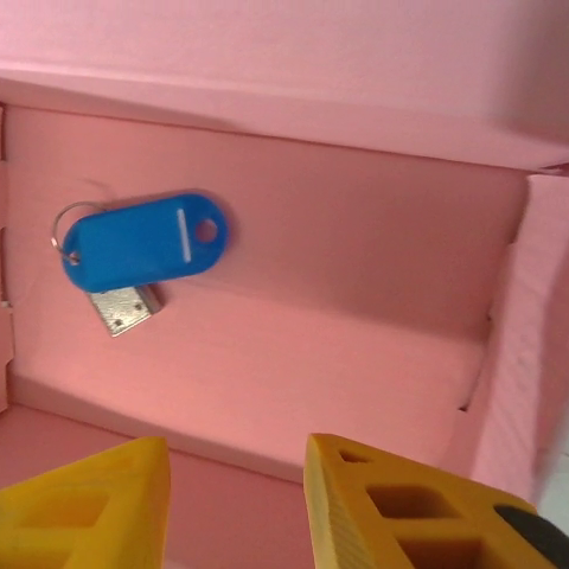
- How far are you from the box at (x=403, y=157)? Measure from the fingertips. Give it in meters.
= 0.080
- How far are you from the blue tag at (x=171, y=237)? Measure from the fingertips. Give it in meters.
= 0.060
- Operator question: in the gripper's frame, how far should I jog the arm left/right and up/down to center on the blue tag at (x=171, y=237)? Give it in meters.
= left 0.017 / up 0.029
